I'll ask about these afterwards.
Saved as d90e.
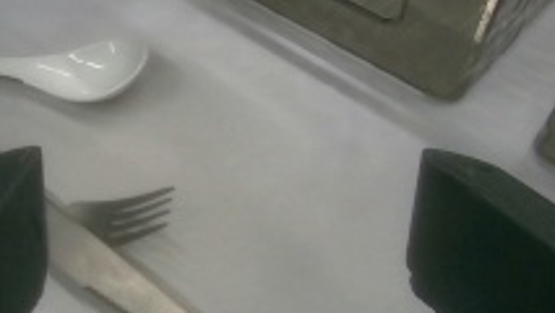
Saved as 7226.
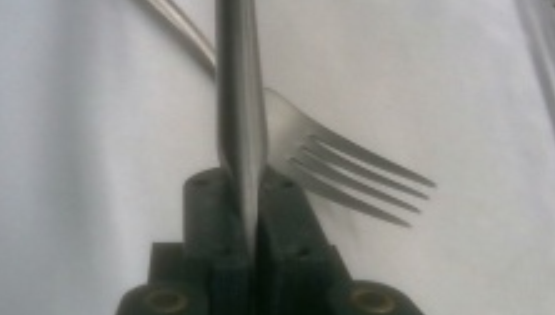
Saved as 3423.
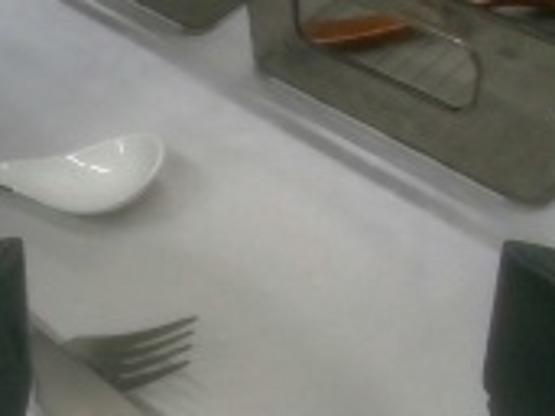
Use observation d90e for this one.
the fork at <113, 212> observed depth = 0.241 metres
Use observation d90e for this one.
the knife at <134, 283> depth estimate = 0.219 metres
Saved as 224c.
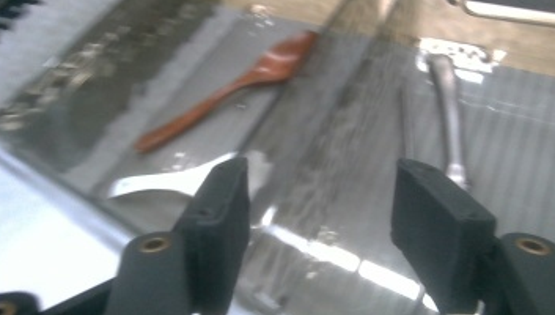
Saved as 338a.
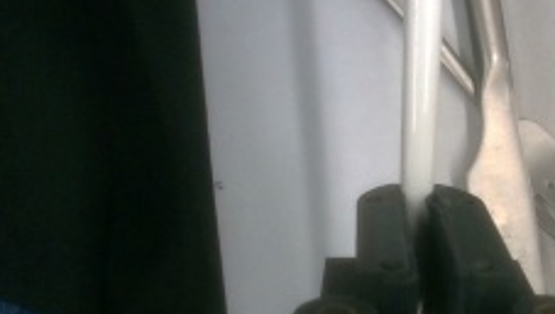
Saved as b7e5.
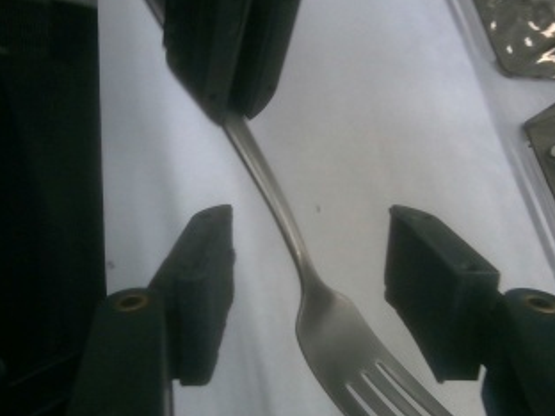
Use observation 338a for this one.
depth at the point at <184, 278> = 0.214 metres
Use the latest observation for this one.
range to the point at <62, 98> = 0.179 metres
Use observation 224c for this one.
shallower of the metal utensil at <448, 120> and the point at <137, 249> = The point at <137, 249>
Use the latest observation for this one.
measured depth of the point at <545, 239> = 0.231 metres
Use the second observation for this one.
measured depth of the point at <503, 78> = 0.234 metres
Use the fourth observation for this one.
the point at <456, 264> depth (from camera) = 0.068 metres
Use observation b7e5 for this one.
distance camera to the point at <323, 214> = 0.189 metres
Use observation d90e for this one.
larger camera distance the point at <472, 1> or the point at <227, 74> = The point at <227, 74>
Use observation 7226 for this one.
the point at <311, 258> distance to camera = 0.076 metres
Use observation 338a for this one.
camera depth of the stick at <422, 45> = 0.082 metres
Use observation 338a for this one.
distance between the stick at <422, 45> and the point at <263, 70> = 0.104 metres
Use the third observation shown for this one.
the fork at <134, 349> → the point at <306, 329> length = 0.061 metres
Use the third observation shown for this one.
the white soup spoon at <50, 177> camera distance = 0.292 metres
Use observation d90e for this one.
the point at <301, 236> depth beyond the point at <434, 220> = 0.142 metres
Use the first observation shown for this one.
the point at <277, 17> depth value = 0.315 metres
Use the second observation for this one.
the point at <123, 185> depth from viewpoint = 0.146 metres
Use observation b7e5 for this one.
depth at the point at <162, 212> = 0.164 metres
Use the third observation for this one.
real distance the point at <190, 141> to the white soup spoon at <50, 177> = 0.064 metres
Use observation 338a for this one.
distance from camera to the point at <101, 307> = 0.230 metres
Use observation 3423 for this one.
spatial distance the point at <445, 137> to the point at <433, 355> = 0.087 metres
